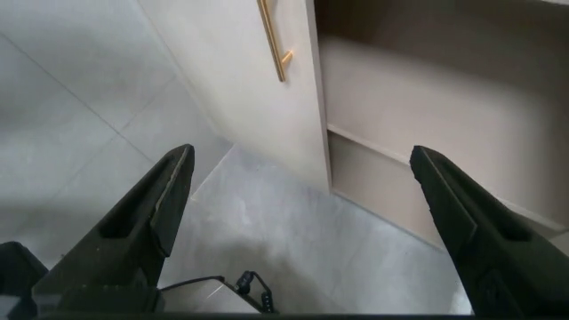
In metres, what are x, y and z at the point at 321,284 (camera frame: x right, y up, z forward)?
(0.102, -0.328, 0.765)

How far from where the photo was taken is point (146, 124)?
783 mm

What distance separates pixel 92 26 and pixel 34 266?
0.454 meters

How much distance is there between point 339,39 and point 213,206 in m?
0.626

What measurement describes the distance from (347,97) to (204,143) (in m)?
0.554

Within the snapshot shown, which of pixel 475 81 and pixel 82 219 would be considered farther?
pixel 82 219

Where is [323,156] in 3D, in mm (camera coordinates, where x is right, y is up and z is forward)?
(88, 5, 634)

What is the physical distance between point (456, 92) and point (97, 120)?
2.506 ft

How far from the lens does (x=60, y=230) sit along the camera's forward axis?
2.392 feet

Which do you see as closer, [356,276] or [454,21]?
[454,21]

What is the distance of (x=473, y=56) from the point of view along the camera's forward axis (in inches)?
21.11

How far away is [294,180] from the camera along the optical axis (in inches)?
36.18

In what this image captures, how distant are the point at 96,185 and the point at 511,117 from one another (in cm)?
91.8

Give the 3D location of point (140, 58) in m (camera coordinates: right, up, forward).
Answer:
(-0.331, 0.237, 0.679)

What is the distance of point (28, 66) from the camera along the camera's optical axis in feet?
1.744

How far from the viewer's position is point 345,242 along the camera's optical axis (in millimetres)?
803

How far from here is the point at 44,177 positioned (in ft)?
2.115

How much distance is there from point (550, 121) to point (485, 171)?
14.0 cm

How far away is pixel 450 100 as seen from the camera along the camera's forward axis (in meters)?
0.522

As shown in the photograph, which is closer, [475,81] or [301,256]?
[475,81]

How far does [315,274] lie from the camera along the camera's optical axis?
0.776 meters
